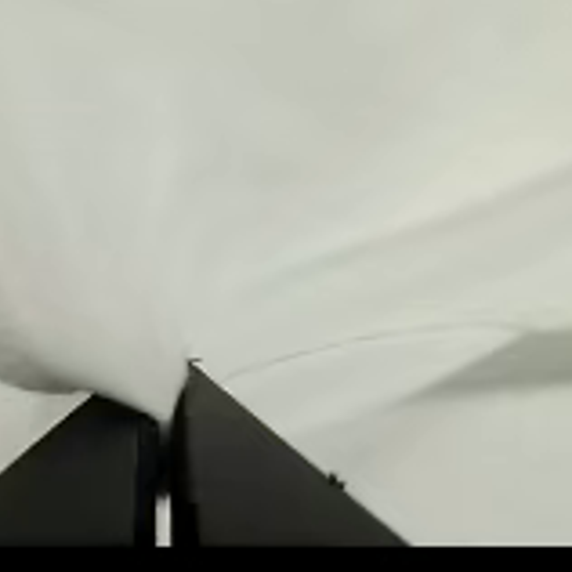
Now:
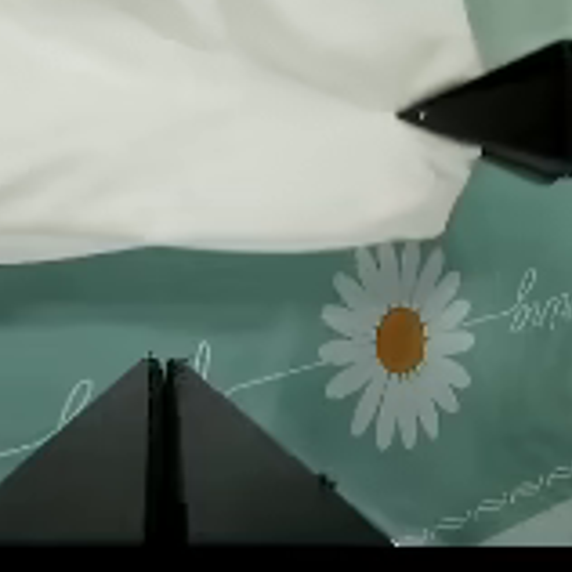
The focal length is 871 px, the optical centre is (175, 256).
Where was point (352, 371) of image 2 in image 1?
out of view
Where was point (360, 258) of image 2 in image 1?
out of view
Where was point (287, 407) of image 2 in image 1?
out of view
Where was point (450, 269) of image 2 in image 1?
out of view
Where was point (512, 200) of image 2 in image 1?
out of view
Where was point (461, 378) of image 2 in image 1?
out of view
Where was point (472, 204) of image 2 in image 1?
out of view
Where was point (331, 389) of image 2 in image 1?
out of view
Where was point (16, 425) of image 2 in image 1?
out of view
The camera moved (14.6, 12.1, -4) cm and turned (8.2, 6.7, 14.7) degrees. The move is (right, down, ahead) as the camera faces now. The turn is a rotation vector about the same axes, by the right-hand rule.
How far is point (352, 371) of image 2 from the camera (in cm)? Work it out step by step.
Match in image 1: out of view, so can't triangulate
Depth ≈ 45.9 cm
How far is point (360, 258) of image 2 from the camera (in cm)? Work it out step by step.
Match in image 1: out of view, so can't triangulate
Depth ≈ 46.5 cm
